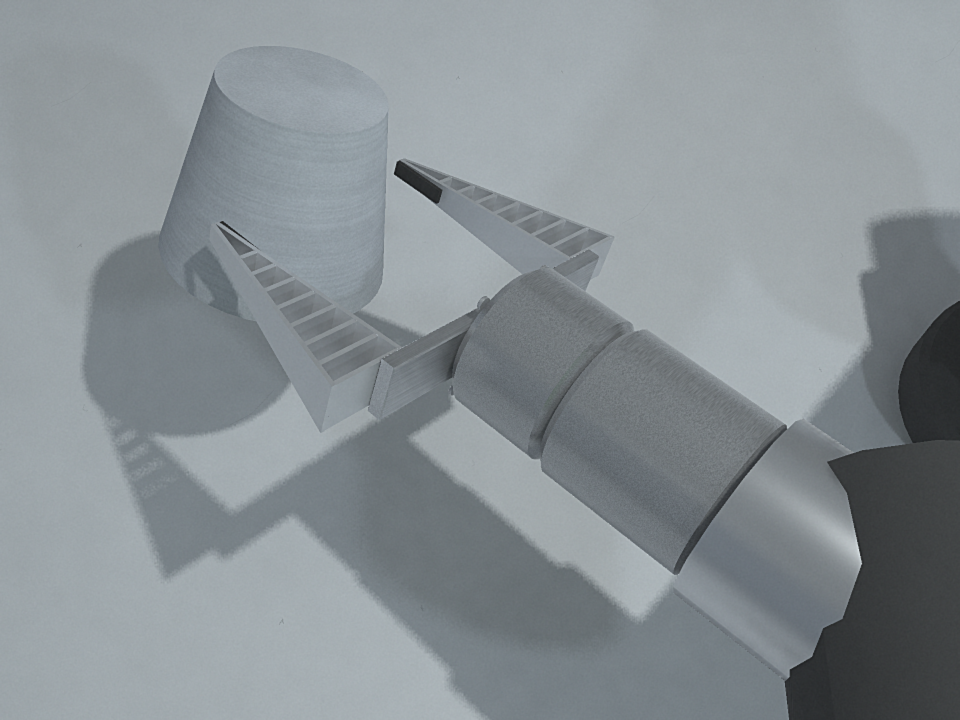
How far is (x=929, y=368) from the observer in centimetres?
53.1

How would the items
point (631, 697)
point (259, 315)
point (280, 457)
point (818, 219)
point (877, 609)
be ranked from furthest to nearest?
point (818, 219) > point (280, 457) > point (631, 697) > point (259, 315) > point (877, 609)

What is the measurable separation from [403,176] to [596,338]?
0.457ft

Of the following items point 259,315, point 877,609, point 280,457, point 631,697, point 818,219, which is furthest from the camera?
point 818,219

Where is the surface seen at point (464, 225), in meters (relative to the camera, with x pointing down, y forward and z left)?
(-0.054, 0.426, 0.006)

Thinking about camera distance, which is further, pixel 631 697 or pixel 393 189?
pixel 393 189

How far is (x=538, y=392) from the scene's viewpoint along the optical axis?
332mm

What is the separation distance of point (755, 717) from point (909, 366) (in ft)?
0.655

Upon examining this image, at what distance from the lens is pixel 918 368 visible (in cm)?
53.5

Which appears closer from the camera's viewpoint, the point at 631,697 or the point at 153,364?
the point at 631,697

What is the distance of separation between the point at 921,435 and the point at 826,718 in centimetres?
29.0

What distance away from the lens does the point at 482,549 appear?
1.689ft

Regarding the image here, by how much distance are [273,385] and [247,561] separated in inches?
3.75

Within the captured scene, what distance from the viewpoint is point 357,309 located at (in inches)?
16.45

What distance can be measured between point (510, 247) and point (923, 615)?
0.207 metres

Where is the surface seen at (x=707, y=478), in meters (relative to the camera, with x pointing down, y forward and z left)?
(0.035, 0.309, -0.066)

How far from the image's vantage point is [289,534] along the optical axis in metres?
0.515

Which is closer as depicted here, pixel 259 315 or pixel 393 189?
pixel 259 315

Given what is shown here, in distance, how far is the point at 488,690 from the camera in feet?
1.584

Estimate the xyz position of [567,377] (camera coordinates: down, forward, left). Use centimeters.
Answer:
(0.5, 33.0, -2.7)

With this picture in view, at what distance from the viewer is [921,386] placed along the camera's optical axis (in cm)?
53.0

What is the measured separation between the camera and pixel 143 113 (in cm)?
63.9

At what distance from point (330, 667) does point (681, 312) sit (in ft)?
0.867
